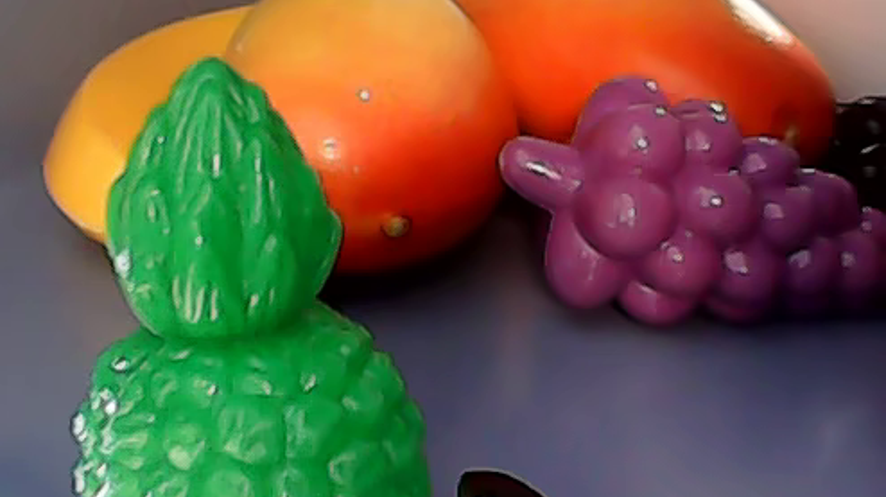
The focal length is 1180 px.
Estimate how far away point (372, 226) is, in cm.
21.6
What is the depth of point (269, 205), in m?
0.13
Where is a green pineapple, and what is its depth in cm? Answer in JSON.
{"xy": [250, 478], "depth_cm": 12.4}
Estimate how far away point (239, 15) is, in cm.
31.4
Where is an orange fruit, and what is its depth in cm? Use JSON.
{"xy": [366, 101], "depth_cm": 21.7}
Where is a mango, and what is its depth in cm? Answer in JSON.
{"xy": [635, 29], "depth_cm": 26.2}
